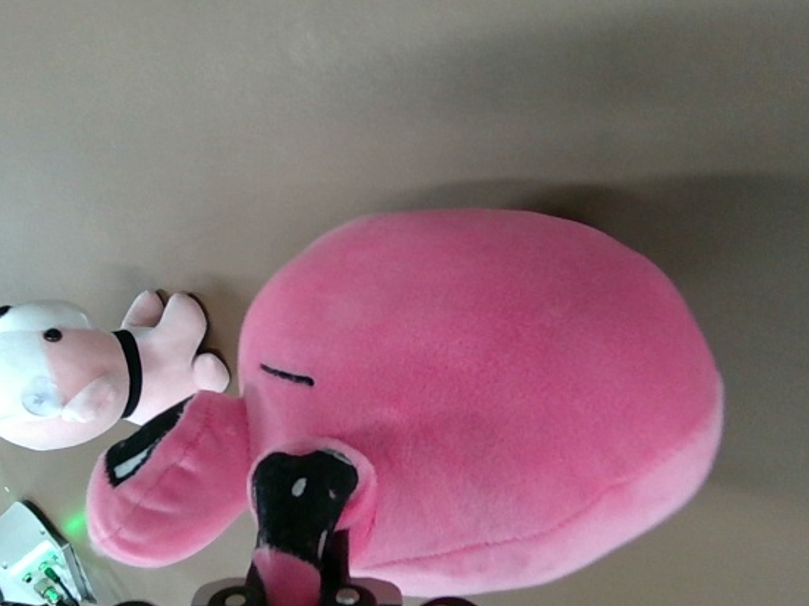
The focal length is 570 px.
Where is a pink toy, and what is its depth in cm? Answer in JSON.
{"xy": [510, 379], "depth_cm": 17.6}
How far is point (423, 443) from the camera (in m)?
0.176
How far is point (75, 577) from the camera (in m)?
1.082
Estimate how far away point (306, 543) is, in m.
0.127
